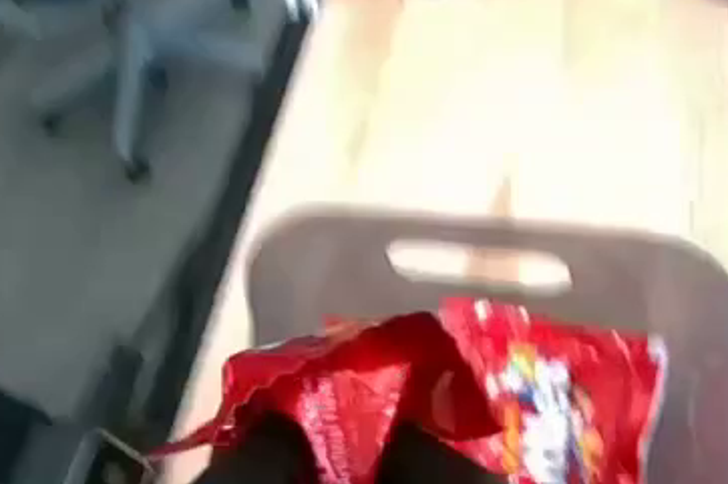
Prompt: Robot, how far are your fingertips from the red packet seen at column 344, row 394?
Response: The gap is 1.6 centimeters.

